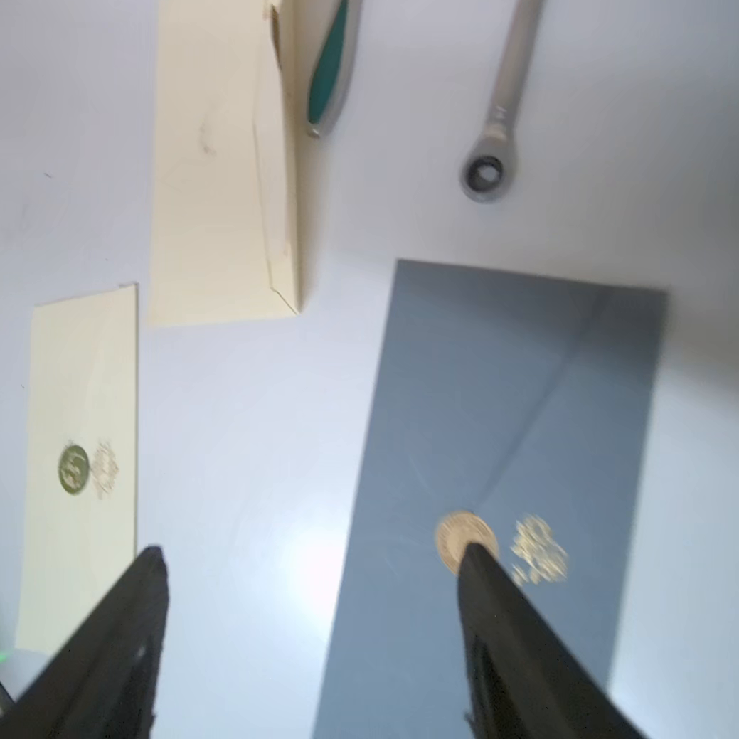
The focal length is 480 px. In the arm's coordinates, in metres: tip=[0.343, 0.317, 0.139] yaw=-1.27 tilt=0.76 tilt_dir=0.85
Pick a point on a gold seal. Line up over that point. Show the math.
Gold seal: at (454, 523)
Spot straight below the gripper: (443, 475)
Gap right in the picture ≈ 0.004 m
Gap up in the picture ≈ -0.019 m
Picture right, in the arm's axes = (cos(yaw), sin(yaw)) = (cos(-1.27), sin(-1.27)) = (0.296, -0.955)
Picture up, in the arm's axes = (-sin(yaw), cos(yaw)) = (0.955, 0.296)
Move = gap right * picture right + gap up * picture up = 0.004 * (0.296, -0.955) + (-0.019) * (0.955, 0.296) = (-0.017, -0.009) m
New position = tip + move = (0.343, 0.317) + (-0.017, -0.009) = (0.326, 0.308) m
Distance to move = sqrt((-0.017)^2 + (-0.009)^2) = 0.019 m
Lined up already (within 0.02 m)? 0.019 < 0.02, so yes
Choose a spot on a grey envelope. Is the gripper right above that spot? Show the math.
Grey envelope: at (511, 402)
Spot straight below the gripper: (443, 475)
Gap right in the picture ≈ 0.029 m
Gap up in the picture ≈ 0.031 m
Picture right, in the arm's axes = (cos(yaw), sin(yaw)) = (cos(-1.27), sin(-1.27)) = (0.296, -0.955)
Picture up, in the arm's axes = (-sin(yaw), cos(yaw)) = (0.955, 0.296)
Move = gap right * picture right + gap up * picture up = 0.029 * (0.296, -0.955) + 0.031 * (0.955, 0.296) = (0.038, -0.019) m
New position = tip + move = (0.343, 0.317) + (0.038, -0.019) = (0.381, 0.298) m
Distance to move = sqrt(0.038^2 + (-0.019)^2) = 0.042 m
Lined up (within 0.02 m)? 0.042 >= 0.02, so no
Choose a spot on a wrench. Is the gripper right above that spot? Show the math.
Wrench: at (488, 171)
Spot straight below the gripper: (443, 475)
Gap right in the picture ≈ 0.025 m
Gap up in the picture ≈ 0.128 m
Picture right, in the arm's axes = (cos(yaw), sin(yaw)) = (cos(-1.27), sin(-1.27)) = (0.296, -0.955)
Picture up, in the arm's axes = (-sin(yaw), cos(yaw)) = (0.955, 0.296)
Move = gap right * picture right + gap up * picture up = 0.025 * (0.296, -0.955) + 0.128 * (0.955, 0.296) = (0.130, 0.014) m
New position = tip + move = (0.343, 0.317) + (0.130, 0.014) = (0.473, 0.331) m
Distance to move = sqrt(0.130^2 + 0.014^2) = 0.131 m
Lined up (within 0.02 m)? 0.131 >= 0.02, so no
